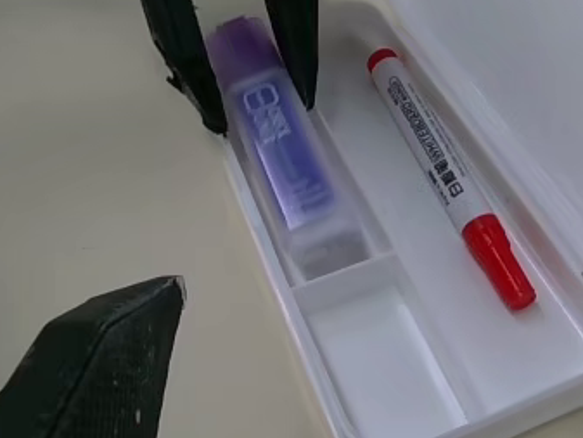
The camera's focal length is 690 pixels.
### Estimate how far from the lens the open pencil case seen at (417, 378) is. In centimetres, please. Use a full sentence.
The depth of the open pencil case seen at (417, 378) is 20.5 centimetres.

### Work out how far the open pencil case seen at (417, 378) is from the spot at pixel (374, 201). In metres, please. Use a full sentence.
The actual distance between the open pencil case seen at (417, 378) and the spot at pixel (374, 201) is close to 0.068 metres.

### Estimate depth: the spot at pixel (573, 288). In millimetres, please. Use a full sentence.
From the lens, the spot at pixel (573, 288) is about 209 millimetres away.

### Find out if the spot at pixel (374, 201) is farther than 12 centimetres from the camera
yes

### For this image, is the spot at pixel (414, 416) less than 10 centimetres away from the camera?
no

